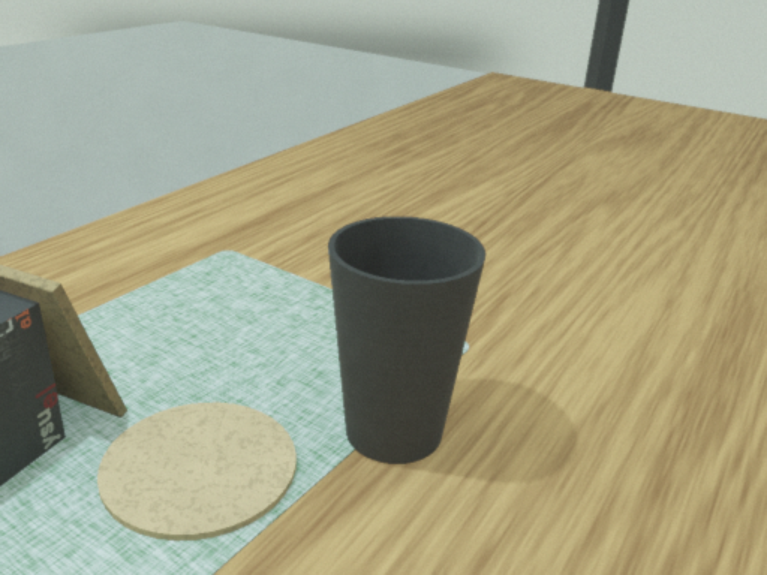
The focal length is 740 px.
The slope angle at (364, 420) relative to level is 84°.
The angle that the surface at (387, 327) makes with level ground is 84°.
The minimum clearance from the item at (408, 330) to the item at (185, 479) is 2.9 centimetres.
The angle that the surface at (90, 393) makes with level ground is 73°.
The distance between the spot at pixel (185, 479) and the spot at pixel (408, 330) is 13.5 centimetres.
